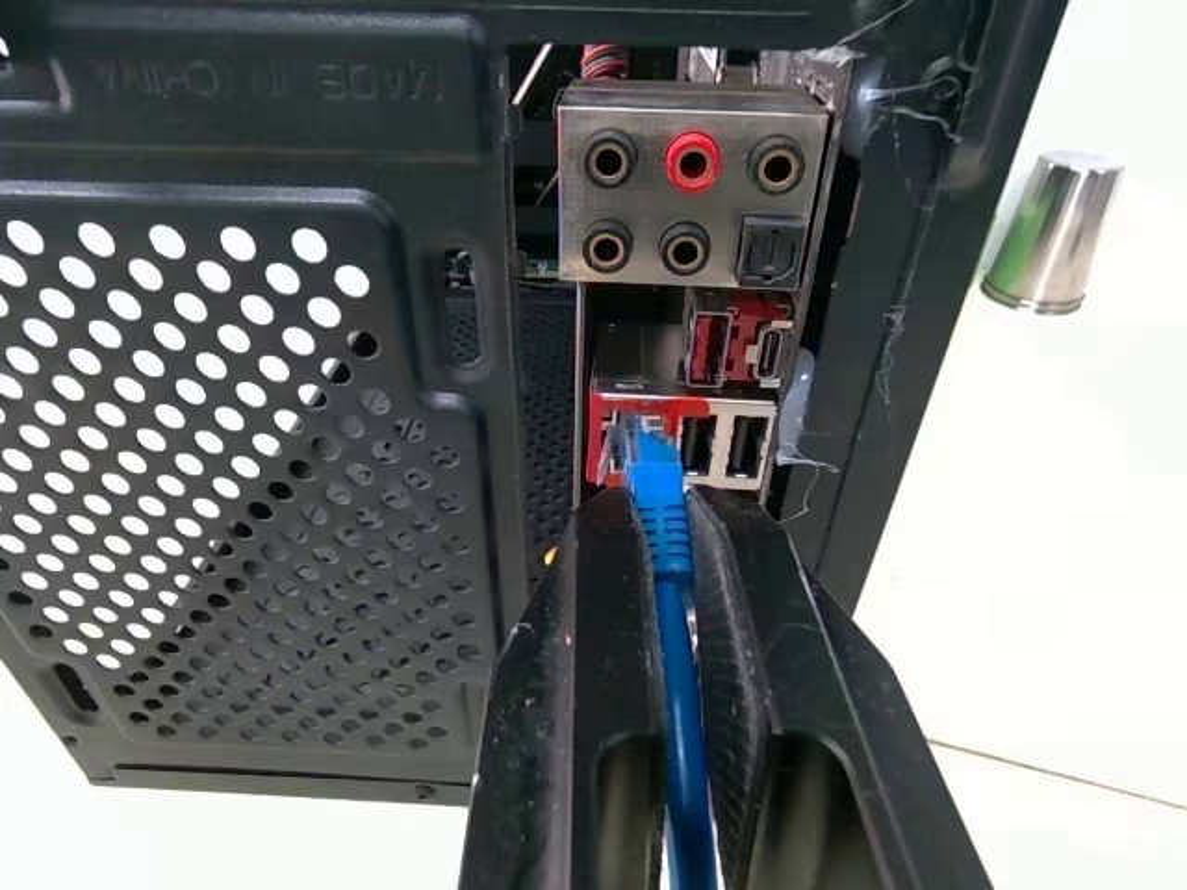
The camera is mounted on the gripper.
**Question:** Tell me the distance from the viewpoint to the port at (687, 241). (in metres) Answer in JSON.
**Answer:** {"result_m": 0.106}

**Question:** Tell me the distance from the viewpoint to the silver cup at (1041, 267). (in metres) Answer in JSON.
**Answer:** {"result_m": 0.435}

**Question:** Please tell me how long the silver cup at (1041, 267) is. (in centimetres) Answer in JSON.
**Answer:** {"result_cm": 9.0}

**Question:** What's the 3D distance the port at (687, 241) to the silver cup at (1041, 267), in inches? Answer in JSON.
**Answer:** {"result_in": 16.8}

